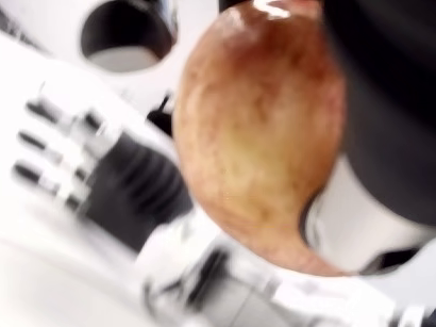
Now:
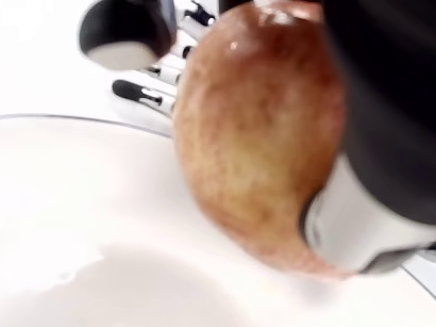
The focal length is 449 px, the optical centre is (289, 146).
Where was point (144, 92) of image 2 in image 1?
[41, 180]
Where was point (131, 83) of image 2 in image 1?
[29, 170]
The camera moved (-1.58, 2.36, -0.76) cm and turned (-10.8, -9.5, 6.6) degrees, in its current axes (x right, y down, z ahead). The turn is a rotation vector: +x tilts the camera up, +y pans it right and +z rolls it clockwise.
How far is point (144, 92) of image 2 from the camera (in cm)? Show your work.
Match in image 1: (41, 180)
Lens distortion: too large to triangulate
Depth ~ 28.2 cm
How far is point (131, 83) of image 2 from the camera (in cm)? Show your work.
Match in image 1: (29, 170)
Lens distortion: too large to triangulate
Depth ~ 28.0 cm
